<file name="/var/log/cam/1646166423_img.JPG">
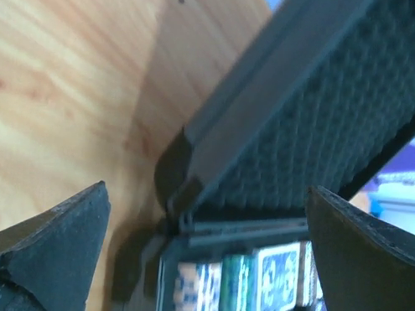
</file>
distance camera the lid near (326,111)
Approx. 28.5 cm.

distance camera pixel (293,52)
Approx. 18.7 cm.

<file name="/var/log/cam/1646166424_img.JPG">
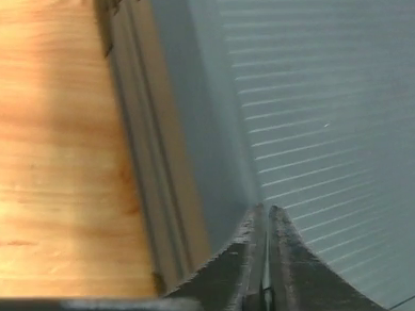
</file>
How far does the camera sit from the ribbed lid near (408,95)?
Approx. 20.2 cm.

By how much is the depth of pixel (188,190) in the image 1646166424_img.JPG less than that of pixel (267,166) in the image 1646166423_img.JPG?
11.8 cm.

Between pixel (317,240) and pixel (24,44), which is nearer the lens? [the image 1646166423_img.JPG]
Pixel (317,240).

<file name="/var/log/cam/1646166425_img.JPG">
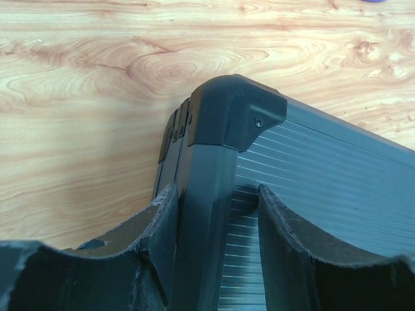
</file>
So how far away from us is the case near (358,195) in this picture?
Approx. 17.3 cm.

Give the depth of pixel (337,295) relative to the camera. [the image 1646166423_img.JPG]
Approx. 11.4 cm.

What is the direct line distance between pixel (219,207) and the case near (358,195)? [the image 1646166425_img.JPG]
Approx. 10.3 cm.

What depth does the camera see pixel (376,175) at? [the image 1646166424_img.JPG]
Approx. 18.8 cm.

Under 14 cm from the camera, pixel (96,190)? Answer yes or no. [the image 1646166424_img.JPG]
No.

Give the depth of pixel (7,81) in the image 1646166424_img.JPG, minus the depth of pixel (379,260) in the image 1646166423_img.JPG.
15.0 cm.

